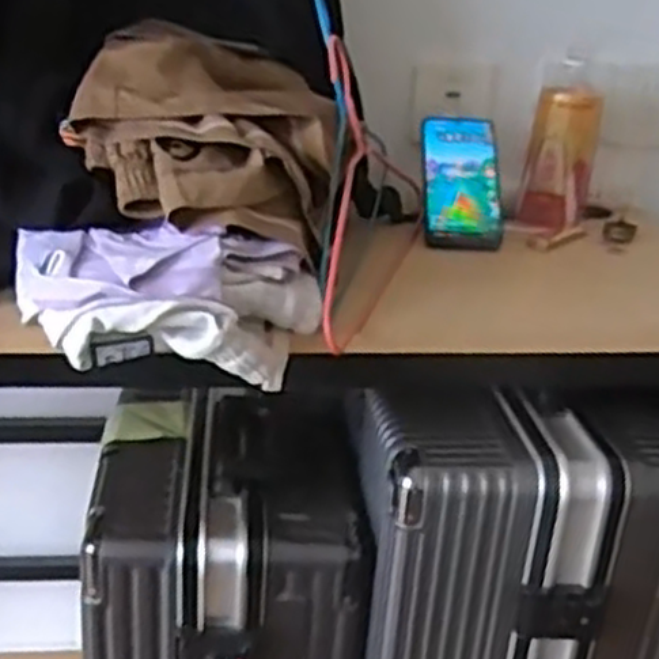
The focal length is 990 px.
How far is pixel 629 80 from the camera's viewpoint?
1.14 meters

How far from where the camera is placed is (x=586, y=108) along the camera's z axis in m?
1.05

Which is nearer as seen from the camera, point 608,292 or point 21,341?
point 21,341

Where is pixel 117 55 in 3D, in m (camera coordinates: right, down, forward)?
(-0.177, -0.227, 0.844)

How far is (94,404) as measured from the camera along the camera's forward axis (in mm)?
1064

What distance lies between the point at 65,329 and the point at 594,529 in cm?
44.2

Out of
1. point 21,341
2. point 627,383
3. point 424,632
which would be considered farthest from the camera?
point 627,383

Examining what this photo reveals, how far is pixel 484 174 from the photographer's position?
41.27 inches

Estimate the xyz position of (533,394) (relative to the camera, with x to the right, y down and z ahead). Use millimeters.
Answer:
(177, 58, 877)

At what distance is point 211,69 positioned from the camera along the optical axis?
869 mm

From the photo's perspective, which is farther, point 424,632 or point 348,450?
point 348,450

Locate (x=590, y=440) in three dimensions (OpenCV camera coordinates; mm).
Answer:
(217, 94, 837)

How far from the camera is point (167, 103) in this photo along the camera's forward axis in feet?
2.58

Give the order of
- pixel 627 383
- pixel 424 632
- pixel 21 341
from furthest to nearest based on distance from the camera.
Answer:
1. pixel 627 383
2. pixel 424 632
3. pixel 21 341

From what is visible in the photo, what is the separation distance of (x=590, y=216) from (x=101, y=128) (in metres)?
0.56

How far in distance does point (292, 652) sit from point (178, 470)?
19.8 cm

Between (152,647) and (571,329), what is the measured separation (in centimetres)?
45.5

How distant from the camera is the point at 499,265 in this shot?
38.65 inches

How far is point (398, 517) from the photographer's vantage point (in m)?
0.80

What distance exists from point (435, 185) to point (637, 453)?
351 mm

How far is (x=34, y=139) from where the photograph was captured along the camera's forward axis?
2.636 feet

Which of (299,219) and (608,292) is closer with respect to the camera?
(299,219)

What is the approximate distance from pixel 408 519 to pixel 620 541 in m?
0.17
